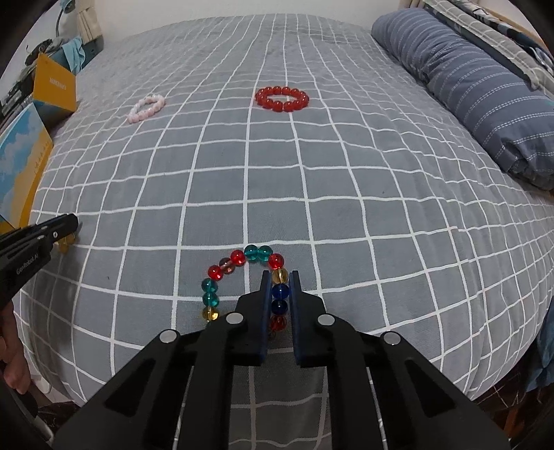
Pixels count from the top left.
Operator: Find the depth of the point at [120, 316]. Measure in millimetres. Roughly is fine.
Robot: 107 millimetres.
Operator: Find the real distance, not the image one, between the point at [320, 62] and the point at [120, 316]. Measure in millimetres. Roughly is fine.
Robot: 584 millimetres.
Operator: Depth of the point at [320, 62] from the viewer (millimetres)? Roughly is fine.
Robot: 402 millimetres.
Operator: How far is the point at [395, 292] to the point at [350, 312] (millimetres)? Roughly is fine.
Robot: 41 millimetres.
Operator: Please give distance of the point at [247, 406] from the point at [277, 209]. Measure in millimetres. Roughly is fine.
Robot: 142 millimetres.
